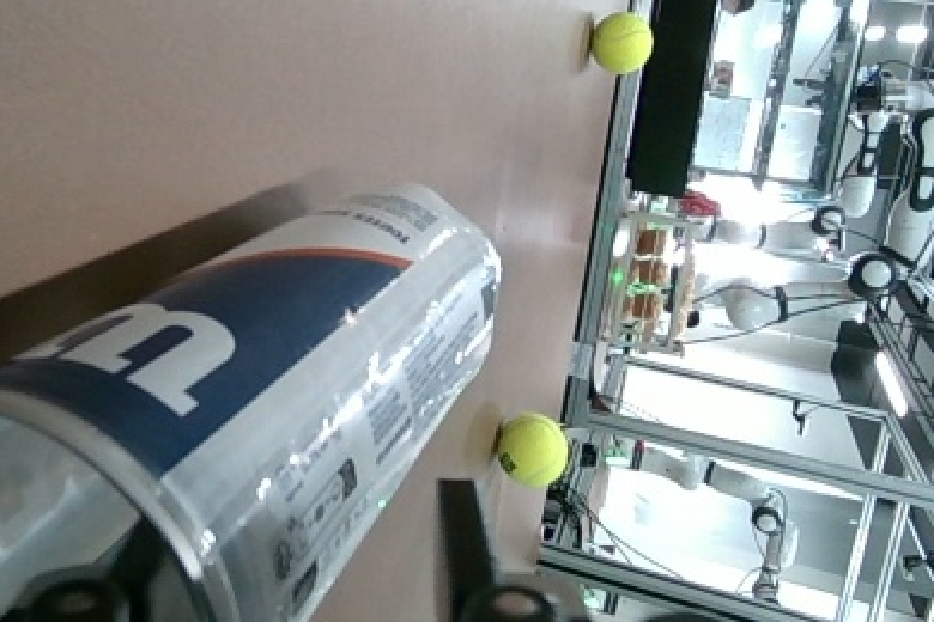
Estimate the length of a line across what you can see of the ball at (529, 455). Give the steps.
Actual span ≈ 6.3 cm
Edges: (518, 479), (548, 419)
Apparent span = √((548 − 518)² + (479 − 419)²) = 67 px
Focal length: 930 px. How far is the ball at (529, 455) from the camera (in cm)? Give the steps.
Depth = focal length × actual span / apparent span = 930 × 6.3 / 67 = 87.4 cm
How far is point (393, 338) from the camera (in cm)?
21.4
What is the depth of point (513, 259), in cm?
78.4
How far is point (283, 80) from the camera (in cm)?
28.8
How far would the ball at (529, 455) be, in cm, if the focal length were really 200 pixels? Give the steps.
Depth = focal length × actual span / apparent span = 200 × 6.3 / 67 = 18.8 cm
